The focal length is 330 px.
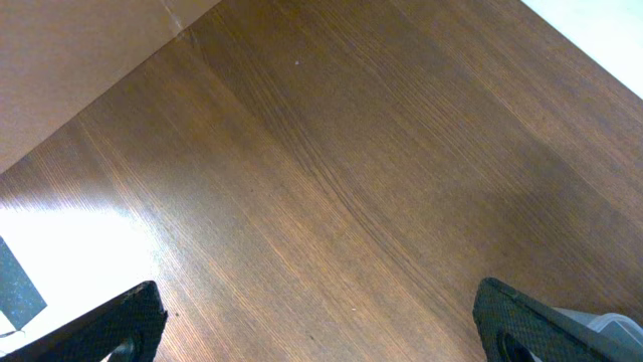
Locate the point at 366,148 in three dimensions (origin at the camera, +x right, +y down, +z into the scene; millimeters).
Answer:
(61, -47, 463)

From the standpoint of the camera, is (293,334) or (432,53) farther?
(432,53)

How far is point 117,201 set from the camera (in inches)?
18.23

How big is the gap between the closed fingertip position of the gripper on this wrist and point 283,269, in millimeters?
354

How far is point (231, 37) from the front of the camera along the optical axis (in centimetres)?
50.7

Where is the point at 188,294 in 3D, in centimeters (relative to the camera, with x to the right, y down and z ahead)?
(-18.0, 15.0, 43.4)

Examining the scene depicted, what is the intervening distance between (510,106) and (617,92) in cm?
15.4

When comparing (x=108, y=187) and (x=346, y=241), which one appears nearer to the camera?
(x=346, y=241)

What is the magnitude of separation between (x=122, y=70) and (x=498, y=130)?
0.564 metres

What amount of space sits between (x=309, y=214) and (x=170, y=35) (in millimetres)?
356

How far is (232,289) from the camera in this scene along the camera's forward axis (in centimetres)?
43.3

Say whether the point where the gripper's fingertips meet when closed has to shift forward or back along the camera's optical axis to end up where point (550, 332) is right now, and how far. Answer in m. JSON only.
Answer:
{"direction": "back", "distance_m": 0.029}

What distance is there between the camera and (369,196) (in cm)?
45.0

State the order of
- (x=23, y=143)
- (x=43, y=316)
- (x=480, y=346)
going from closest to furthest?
1. (x=480, y=346)
2. (x=43, y=316)
3. (x=23, y=143)

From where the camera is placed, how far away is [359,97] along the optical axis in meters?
0.479

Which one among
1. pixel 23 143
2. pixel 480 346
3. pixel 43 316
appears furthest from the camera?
pixel 23 143

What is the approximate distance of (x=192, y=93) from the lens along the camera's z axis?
0.491 metres

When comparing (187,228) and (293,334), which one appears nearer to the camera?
(293,334)

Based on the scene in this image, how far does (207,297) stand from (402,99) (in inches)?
15.23

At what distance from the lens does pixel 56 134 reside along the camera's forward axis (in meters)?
0.488

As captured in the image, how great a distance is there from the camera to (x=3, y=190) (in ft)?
1.554

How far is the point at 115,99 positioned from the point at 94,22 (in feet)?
0.378

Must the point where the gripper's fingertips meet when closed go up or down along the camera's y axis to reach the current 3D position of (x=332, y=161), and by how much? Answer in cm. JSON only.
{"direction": "up", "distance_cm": 6.3}

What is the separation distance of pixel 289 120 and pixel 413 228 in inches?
9.11

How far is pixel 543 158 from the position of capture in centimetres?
45.0

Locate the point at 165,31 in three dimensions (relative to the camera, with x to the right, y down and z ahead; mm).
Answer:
(-241, -229, 494)

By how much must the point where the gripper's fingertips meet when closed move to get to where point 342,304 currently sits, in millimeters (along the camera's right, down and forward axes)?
(26, 125, 328)
